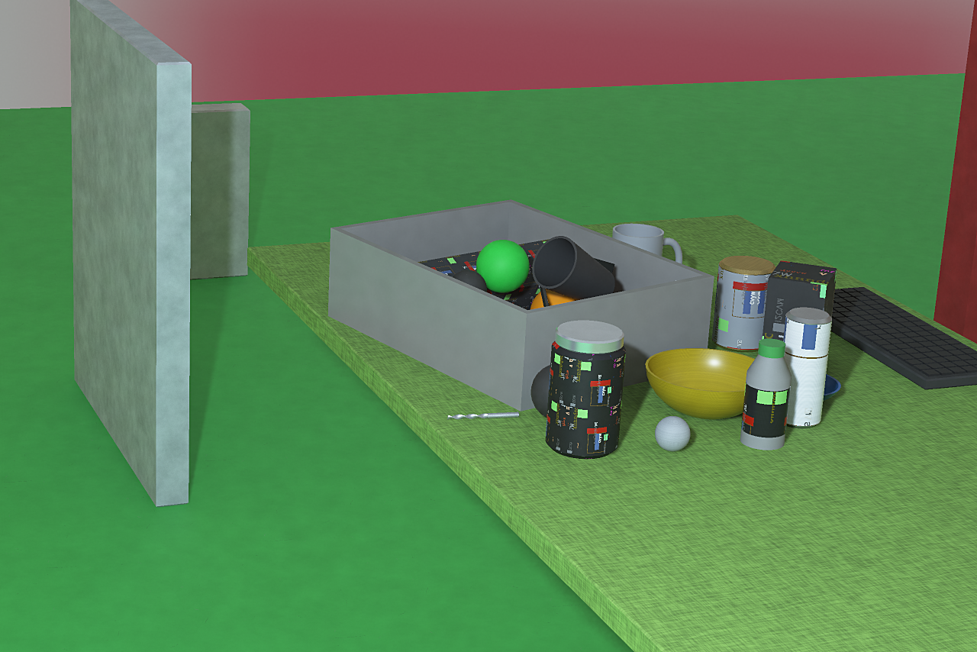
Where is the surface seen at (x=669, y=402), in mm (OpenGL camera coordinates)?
(211, -89, -2389)

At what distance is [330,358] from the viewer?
181.20 inches

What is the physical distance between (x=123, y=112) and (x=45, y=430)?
723mm

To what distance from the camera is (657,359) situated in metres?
2.461

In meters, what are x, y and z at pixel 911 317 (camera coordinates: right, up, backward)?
(0.569, 0.011, -2.759)

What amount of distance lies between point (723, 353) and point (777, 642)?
663mm

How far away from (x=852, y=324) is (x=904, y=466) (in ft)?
1.481

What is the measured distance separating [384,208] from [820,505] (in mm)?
3726

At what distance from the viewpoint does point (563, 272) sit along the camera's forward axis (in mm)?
2557

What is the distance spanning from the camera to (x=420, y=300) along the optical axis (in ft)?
8.269

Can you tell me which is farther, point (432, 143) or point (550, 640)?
point (432, 143)

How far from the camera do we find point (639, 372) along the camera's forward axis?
2.504 meters

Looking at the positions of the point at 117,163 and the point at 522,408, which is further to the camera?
the point at 117,163

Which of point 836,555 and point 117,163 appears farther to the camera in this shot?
point 117,163

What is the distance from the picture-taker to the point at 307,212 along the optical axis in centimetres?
573.1

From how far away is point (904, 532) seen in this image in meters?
2.124

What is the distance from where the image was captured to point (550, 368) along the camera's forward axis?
2.266 m
